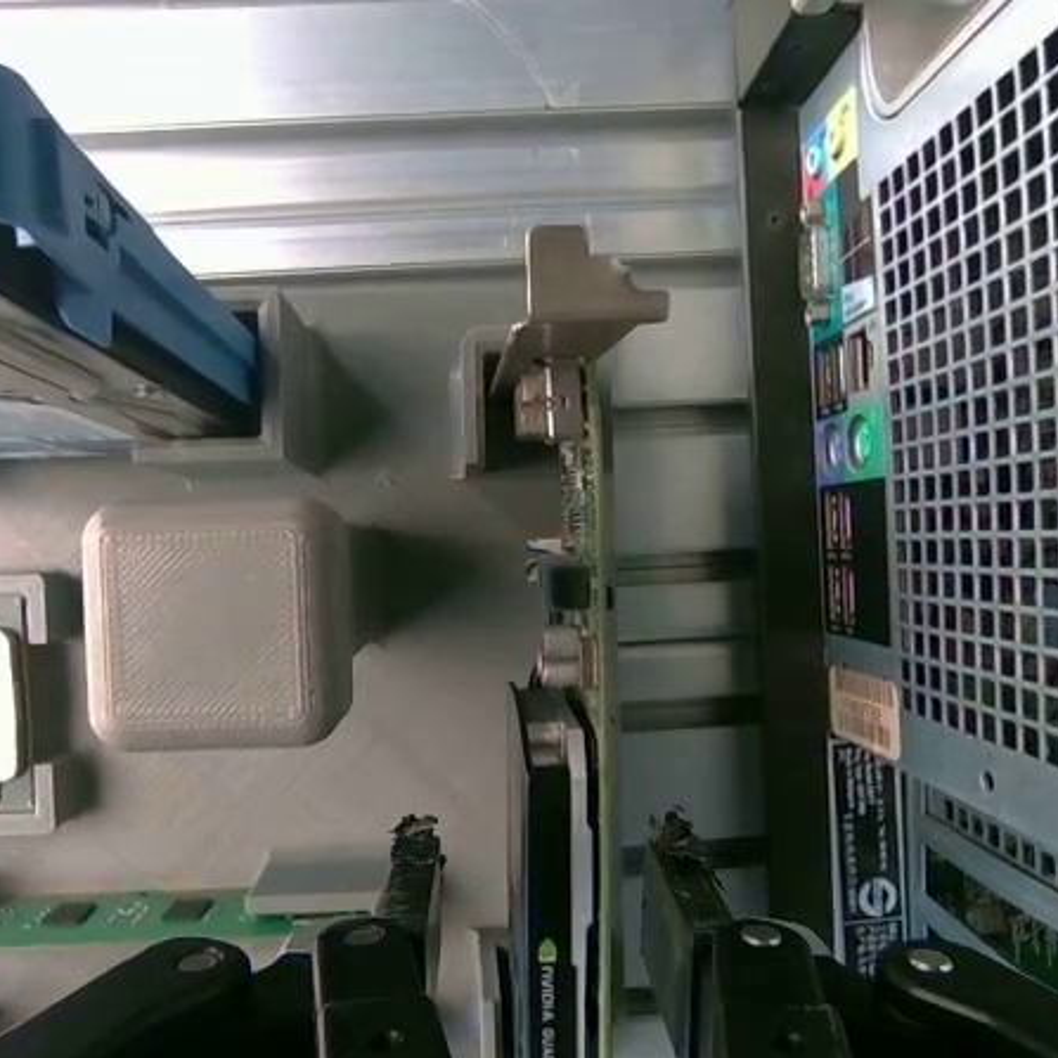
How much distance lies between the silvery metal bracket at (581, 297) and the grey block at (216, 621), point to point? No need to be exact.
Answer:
6 cm
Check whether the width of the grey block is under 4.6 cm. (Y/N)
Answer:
Y
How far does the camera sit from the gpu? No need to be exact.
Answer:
17 cm
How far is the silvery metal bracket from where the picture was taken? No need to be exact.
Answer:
12 cm
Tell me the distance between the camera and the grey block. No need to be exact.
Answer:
11 cm
